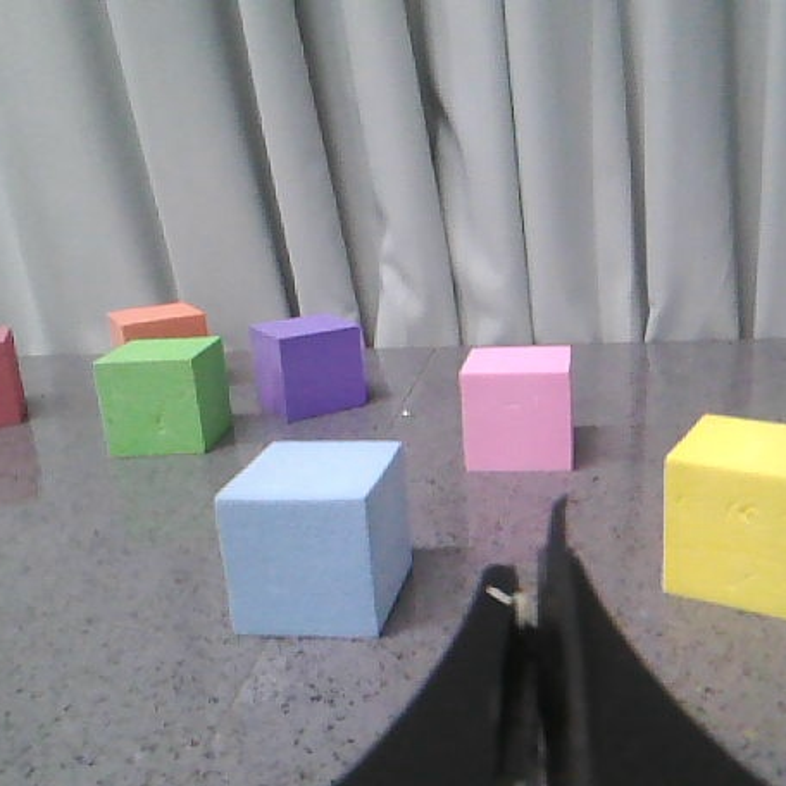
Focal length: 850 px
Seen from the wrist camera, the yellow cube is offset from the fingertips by 86 millimeters right.
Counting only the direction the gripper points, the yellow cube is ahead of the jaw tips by 194 millimeters.
